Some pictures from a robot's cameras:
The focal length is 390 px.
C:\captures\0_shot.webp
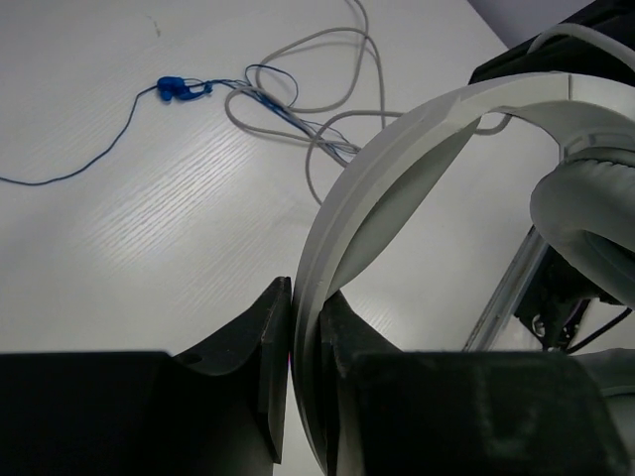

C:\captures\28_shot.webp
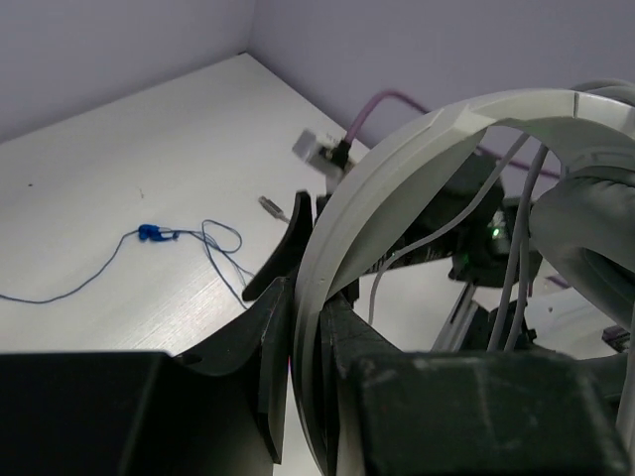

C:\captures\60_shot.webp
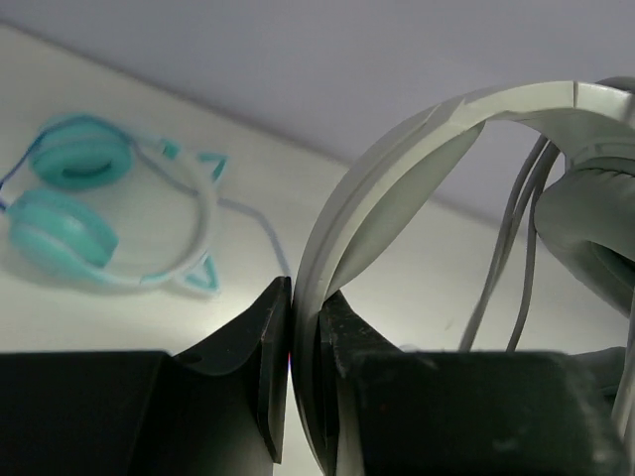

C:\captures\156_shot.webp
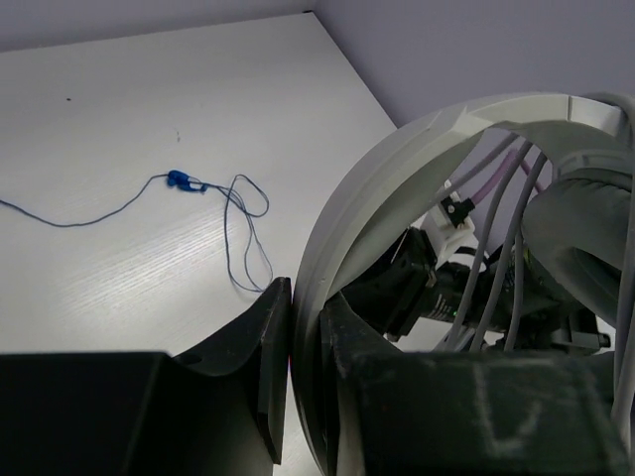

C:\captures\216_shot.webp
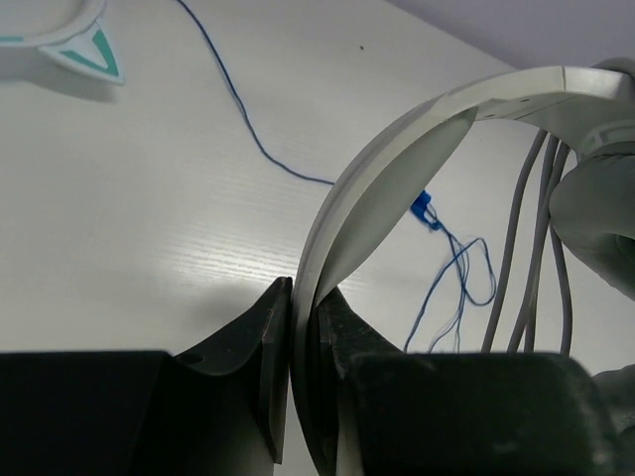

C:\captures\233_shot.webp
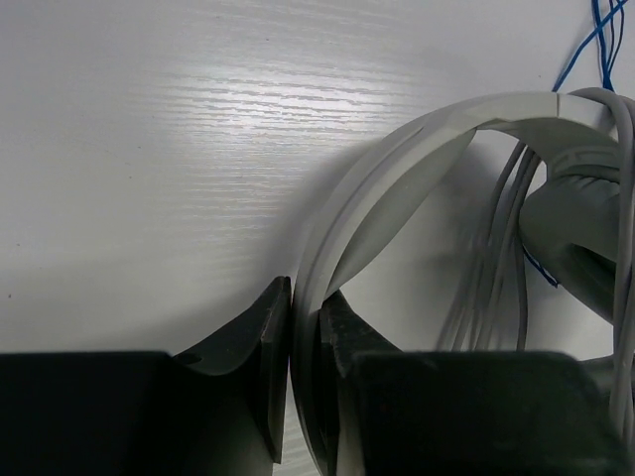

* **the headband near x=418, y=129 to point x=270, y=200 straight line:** 6.8 cm.
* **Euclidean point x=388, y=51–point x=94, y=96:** 12.0 cm.
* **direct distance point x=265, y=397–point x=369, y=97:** 13.7 cm.
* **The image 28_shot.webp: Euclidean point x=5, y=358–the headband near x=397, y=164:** 9.7 cm.
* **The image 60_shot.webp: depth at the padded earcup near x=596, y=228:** 13.6 cm.
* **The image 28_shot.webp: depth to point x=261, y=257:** 61.8 cm.
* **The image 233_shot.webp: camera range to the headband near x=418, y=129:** 11.6 cm.
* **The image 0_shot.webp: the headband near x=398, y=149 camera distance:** 10.7 cm.
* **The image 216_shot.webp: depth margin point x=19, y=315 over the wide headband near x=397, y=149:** 11.6 cm.
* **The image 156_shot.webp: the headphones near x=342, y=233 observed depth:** 11.1 cm.
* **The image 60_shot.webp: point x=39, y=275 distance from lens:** 36.4 cm.
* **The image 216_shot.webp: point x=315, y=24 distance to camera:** 40.1 cm.
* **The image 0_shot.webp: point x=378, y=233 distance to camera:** 12.1 cm.
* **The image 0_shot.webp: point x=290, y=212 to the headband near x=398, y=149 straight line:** 32.7 cm.
